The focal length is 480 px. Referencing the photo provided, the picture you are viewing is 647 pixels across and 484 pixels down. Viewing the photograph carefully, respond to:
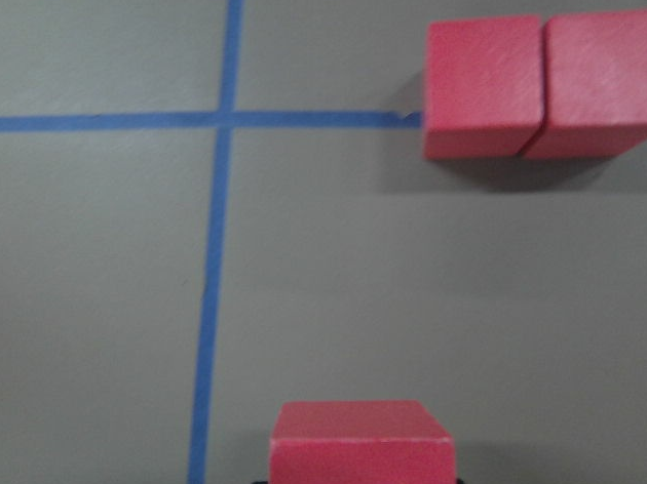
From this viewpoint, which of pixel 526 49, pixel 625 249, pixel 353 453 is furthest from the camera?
pixel 625 249

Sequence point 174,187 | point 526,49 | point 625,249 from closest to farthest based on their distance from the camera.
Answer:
point 526,49
point 625,249
point 174,187

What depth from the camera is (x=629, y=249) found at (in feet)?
0.813

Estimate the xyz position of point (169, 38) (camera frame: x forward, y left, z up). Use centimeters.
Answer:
(29.3, 9.4, 12.5)

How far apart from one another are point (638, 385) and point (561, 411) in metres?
0.041

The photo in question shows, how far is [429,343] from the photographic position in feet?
0.846

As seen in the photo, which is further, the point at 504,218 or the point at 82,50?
the point at 82,50

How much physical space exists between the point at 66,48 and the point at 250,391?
0.794ft

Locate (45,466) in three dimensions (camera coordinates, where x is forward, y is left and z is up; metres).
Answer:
(0.280, 0.165, -0.133)

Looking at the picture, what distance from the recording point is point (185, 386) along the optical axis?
0.897 feet

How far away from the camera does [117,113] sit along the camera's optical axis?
293mm

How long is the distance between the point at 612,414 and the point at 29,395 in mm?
328

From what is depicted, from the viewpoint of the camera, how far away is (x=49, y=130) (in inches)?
11.74

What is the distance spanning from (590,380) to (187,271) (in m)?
0.227

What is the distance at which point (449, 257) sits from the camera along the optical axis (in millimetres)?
260

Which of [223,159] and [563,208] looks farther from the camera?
[223,159]

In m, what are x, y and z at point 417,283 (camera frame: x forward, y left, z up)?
(0.261, -0.052, -0.023)

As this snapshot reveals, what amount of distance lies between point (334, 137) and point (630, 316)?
0.183 metres

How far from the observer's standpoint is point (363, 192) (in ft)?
0.884

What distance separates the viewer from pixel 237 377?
0.270 metres

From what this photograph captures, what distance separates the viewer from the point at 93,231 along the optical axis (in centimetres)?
28.9

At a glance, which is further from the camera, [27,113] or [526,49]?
[27,113]

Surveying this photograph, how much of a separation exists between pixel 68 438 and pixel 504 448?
248 mm
